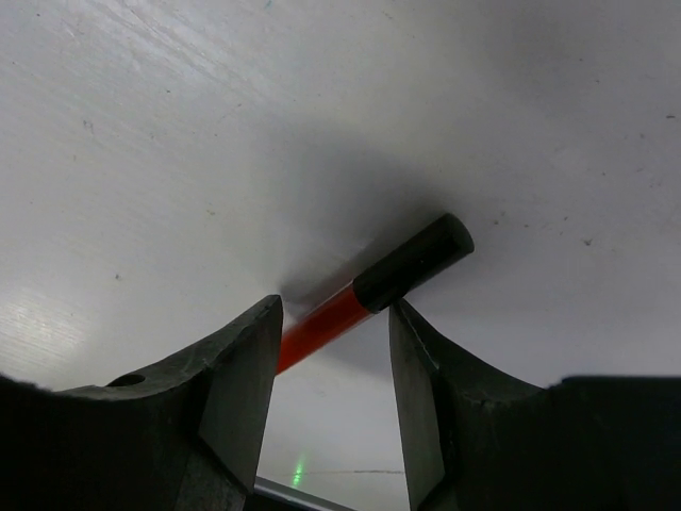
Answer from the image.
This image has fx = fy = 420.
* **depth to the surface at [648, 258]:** 12 cm
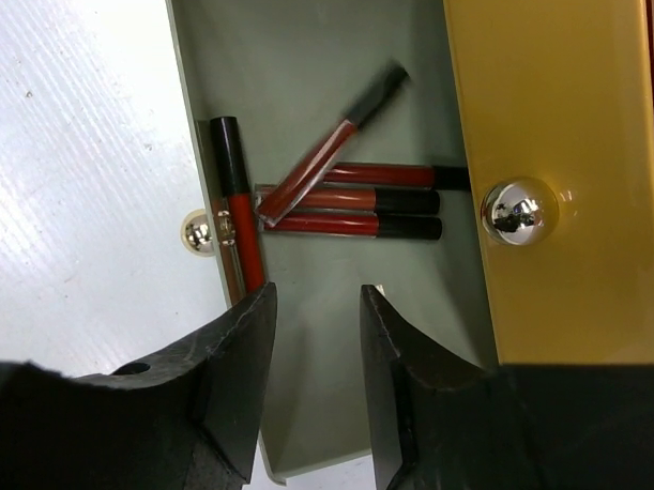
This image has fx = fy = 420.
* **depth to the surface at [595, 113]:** 11 cm
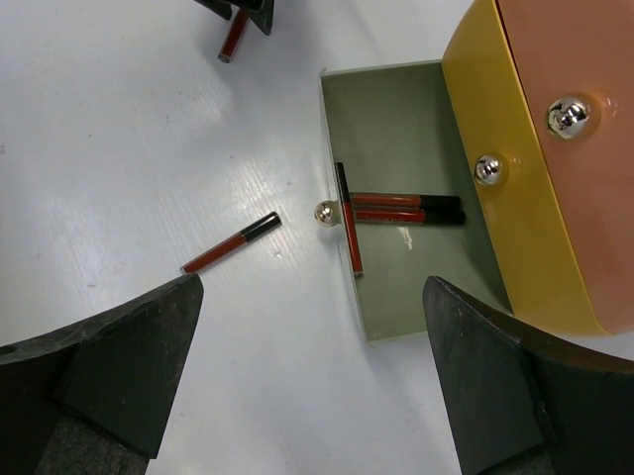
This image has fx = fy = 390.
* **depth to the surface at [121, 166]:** 38 cm
